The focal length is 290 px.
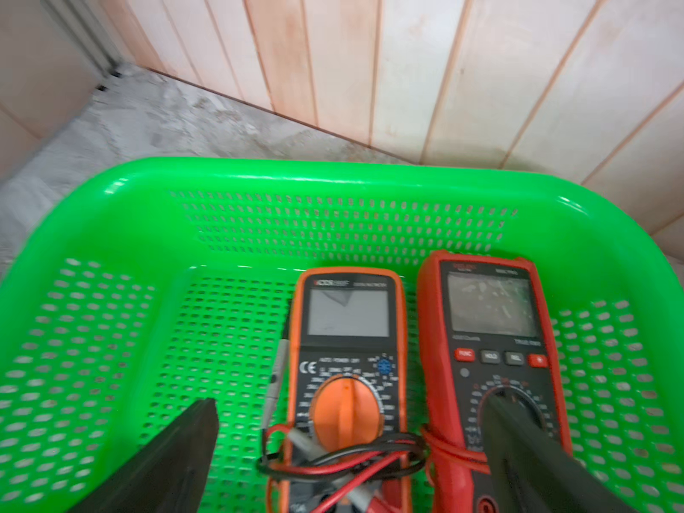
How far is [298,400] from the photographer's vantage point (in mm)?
180

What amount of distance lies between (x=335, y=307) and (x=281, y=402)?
79 millimetres

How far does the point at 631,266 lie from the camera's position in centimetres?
15.7

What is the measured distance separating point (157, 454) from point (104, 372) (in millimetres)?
186

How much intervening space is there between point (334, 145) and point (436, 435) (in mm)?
278

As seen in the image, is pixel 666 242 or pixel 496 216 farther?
pixel 666 242

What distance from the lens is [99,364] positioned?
0.205 meters

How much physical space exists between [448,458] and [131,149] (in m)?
0.429

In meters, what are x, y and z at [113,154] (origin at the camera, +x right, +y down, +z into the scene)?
(-0.272, -0.113, 0.352)

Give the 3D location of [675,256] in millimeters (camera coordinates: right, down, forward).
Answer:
(314, 0, 256)

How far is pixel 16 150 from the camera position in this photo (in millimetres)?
384

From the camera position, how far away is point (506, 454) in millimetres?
82

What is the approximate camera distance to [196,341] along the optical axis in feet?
0.817

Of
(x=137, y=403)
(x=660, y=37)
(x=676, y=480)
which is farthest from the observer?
(x=137, y=403)

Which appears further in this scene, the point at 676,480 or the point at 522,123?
the point at 522,123

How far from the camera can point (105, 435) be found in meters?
0.207

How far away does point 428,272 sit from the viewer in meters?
0.201
